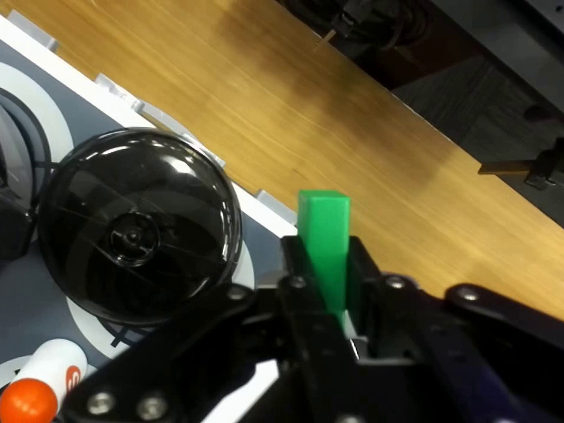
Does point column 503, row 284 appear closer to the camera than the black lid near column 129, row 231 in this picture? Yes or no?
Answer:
No.
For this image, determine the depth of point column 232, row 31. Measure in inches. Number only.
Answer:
29.1
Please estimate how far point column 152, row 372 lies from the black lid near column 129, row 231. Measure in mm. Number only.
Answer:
166
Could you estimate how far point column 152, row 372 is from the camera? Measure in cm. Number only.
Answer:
8.8
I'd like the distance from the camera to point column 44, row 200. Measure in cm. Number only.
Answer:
24.0
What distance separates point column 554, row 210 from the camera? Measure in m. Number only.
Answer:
1.241
